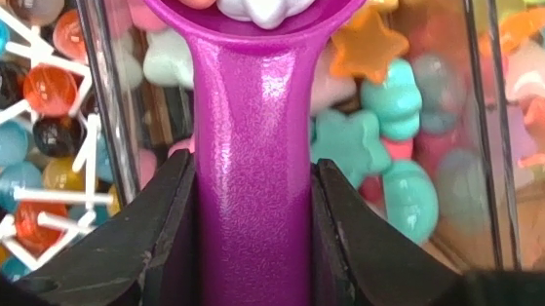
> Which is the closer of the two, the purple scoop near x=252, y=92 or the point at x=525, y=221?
The purple scoop near x=252, y=92 is closest.
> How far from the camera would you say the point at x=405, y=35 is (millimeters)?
About 179 millimeters from the camera.
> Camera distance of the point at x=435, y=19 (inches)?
Approximately 6.8 inches.
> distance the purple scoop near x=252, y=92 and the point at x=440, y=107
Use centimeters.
I'd say 8.2 centimeters.
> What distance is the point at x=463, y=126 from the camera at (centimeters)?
About 17.1 centimeters from the camera.
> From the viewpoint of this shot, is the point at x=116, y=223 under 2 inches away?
Nope.
